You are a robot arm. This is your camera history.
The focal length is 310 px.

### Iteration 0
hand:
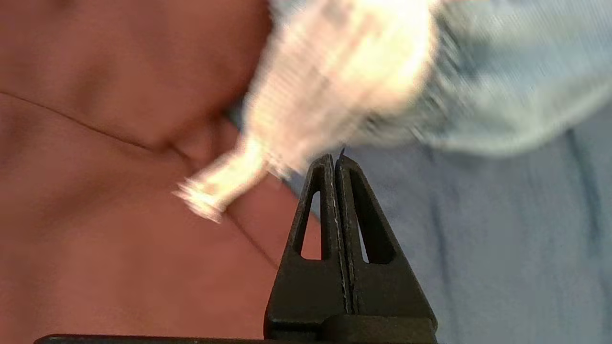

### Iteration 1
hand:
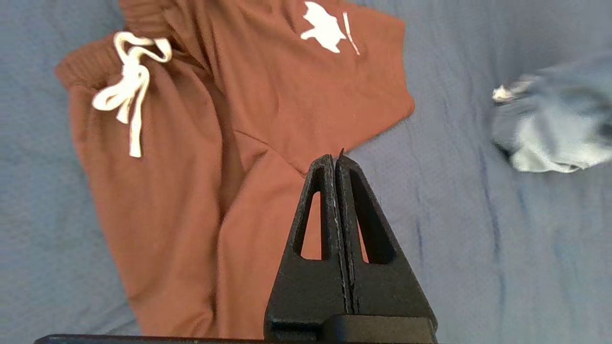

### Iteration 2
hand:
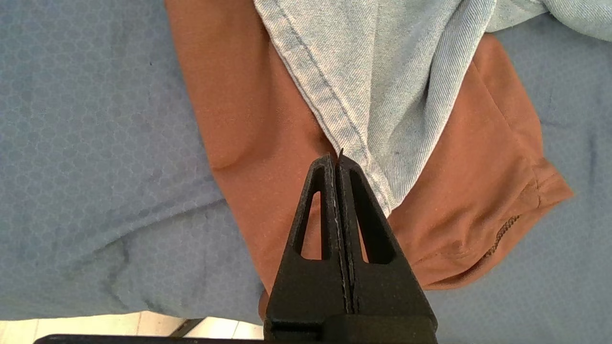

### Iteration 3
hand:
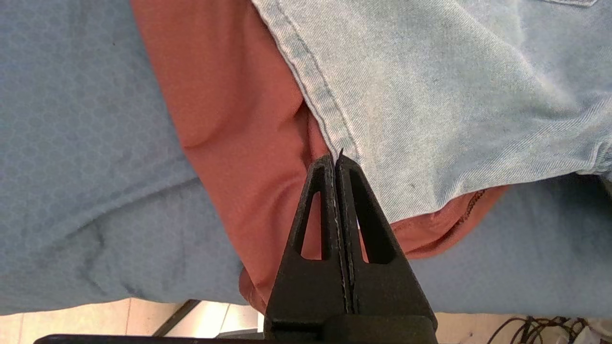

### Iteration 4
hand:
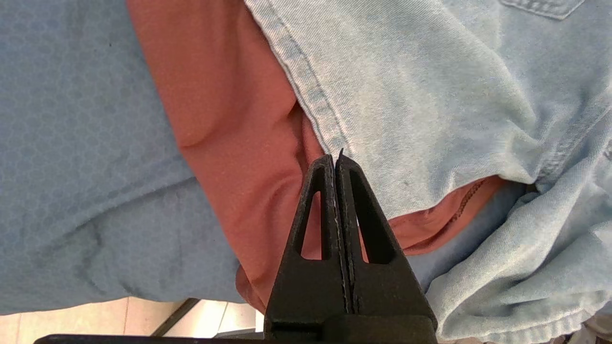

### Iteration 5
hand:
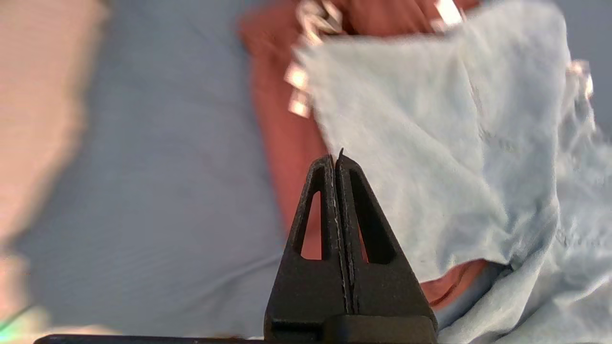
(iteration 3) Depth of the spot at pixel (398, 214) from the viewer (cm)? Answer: 18.5 centimetres.
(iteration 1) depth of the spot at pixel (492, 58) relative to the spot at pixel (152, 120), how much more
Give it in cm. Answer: Close to 27.5 centimetres.
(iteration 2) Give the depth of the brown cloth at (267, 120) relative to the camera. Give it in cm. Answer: That's 19.6 centimetres.
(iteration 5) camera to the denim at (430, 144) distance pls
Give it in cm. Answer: Somewhere near 39.0 centimetres.
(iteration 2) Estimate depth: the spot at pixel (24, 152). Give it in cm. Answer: That's 18.8 centimetres.
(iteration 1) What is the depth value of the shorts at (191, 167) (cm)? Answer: That's 33.0 centimetres.
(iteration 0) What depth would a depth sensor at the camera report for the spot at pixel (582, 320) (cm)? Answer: 21.5 centimetres.
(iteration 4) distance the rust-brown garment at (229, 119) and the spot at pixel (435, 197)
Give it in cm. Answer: It's about 13.9 centimetres.
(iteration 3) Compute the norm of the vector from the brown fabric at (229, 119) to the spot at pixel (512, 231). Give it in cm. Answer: The distance is about 24.0 centimetres.
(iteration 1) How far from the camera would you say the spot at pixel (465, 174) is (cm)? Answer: 48.2 centimetres.
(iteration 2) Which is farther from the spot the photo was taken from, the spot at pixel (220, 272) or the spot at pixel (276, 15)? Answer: The spot at pixel (220, 272) is further away.
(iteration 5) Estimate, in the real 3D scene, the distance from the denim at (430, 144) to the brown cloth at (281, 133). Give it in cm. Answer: Roughly 18.8 centimetres.
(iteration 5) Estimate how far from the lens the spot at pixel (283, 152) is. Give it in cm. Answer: 34.5 centimetres, roughly.
